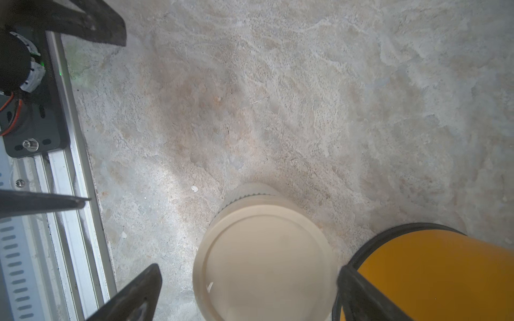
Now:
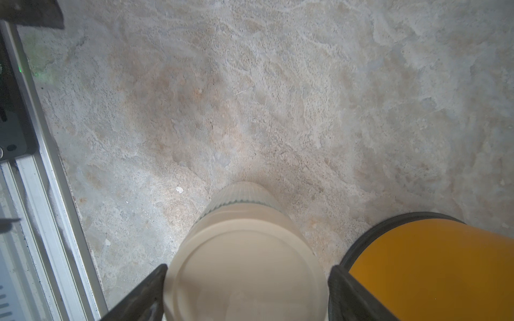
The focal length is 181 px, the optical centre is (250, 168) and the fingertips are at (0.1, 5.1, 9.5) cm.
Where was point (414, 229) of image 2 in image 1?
[418, 238]
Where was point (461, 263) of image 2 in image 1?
[463, 271]
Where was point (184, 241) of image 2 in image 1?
[210, 227]
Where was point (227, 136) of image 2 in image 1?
[241, 141]
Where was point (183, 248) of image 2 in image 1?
[209, 233]
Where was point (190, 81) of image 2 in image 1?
[210, 90]
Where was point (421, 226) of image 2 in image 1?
[425, 234]
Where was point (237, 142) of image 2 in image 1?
[250, 147]
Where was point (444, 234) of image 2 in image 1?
[447, 244]
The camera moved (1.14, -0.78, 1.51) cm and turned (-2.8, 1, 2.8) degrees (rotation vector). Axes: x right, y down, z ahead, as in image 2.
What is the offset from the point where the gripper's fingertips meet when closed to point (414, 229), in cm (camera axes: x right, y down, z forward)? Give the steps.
In image 1: (418, 238)
Lens distortion: small
Corrected for the turn = (418, 238) rotated by (2.8, -1, -2.8) degrees = (412, 219)
Disparity in y = 219 − 229 = -10 px
Pixels from centre = 219 − 168 = 51 px
Depth = (focal length × move down − pixels from centre × move ahead) ÷ disparity = (181 × (-0.78) − 51 × 1.51) ÷ (-10) = (-141.18 − 77.01) ÷ (-10) = -218.19 ÷ (-10) = 21.8 cm
Right of the camera ≈ 19.9 cm
Down from the camera ≈ 6.9 cm
From the fingertips = (right, down, depth) − fingertips = (19.9, 6.9, 21.8) − (0.1, 5.1, 9.5) = (19.8, 1.8, 12.3) cm
Between the fingers? no
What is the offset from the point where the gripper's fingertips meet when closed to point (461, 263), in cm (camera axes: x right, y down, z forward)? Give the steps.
In image 1: (463, 271)
Lens distortion: small
Corrected for the turn = (463, 271) rotated by (2.8, -1, -2.8) degrees = (455, 248)
Disparity in y = 248 − 263 = -15 px
Pixels from centre = 248 − 168 = 80 px
Depth = (focal length × move down − pixels from centre × move ahead) ÷ disparity = (181 × (-0.78) − 80 × 1.51) ÷ (-15) = (-141.18 − 120.8) ÷ (-15) = -261.98 ÷ (-15) = 17.5 cm
Right of the camera ≈ 20.6 cm
Down from the camera ≈ 8.6 cm
From the fingertips = (right, down, depth) − fingertips = (20.6, 8.6, 17.5) − (0.1, 5.1, 9.5) = (20.5, 3.5, 8.0) cm
Between the fingers? no
